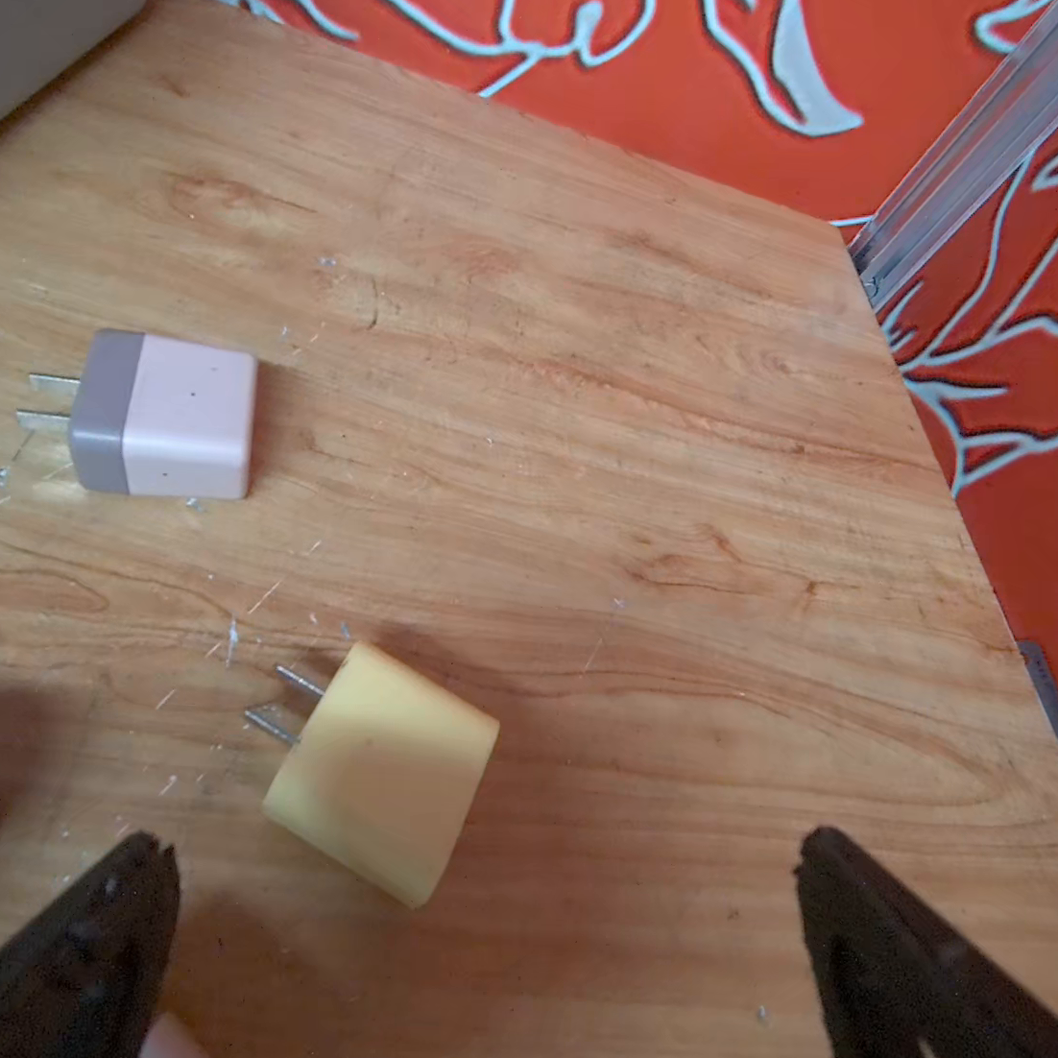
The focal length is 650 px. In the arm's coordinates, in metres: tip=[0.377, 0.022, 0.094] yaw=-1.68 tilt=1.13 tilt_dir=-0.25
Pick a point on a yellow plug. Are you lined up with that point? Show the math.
Yellow plug: at (379, 773)
Where the gripper would land if lowered straight down: (389, 925)
Gap right in the image ≈ -0.010 m
Gap up in the image ≈ 0.025 m
Image right, in the arm's axes = (cos(yaw), sin(yaw)) = (cos(-1.68), sin(-1.68)) = (-0.109, -0.994)
Image up, in the arm's axes = (-sin(yaw), cos(yaw)) = (0.994, -0.109)
Move = gap right · image right + gap up · image up = -0.010 · (-0.109, -0.994) + 0.025 · (0.994, -0.109) = (0.026, 0.007) m
New position = tip + move = (0.377, 0.022) + (0.026, 0.007) = (0.403, 0.029) m
Distance to move = √(0.026² + 0.007²) = 0.027 m
Lined up (within 0.02 m)? 0.027 ≥ 0.02, so no
